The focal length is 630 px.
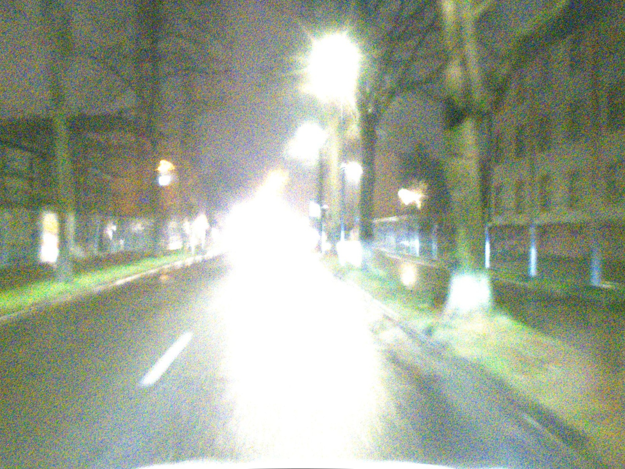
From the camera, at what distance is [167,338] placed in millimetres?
8955

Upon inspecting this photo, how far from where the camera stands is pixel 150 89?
2892 cm

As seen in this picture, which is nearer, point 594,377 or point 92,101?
point 594,377

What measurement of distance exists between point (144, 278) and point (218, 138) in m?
11.3

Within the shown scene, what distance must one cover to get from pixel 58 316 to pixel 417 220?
2156 centimetres

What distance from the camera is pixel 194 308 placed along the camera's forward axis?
1254cm

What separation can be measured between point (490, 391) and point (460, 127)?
4.87 meters

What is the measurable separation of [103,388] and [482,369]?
4.06 metres

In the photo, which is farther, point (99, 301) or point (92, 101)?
point (92, 101)

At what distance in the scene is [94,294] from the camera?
15302 mm

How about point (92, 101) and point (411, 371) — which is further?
point (92, 101)

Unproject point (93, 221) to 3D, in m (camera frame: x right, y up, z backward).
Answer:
(-10.23, 0.57, -29.23)

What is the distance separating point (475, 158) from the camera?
389 inches

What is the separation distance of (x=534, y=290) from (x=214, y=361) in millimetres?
10748

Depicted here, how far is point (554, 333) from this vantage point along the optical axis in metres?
8.73

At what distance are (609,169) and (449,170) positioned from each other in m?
22.6

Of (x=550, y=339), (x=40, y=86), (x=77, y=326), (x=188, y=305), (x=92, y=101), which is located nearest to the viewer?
(x=550, y=339)

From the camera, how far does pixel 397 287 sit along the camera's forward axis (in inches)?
647

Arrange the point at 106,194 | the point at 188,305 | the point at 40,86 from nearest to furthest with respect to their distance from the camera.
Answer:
the point at 188,305
the point at 40,86
the point at 106,194

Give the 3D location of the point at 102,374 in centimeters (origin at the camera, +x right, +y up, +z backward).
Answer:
(-229, -145, -682)

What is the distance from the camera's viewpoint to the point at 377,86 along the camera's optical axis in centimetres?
2114

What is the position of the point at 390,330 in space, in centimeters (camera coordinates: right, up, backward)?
(122, -144, -997)

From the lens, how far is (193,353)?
795 cm
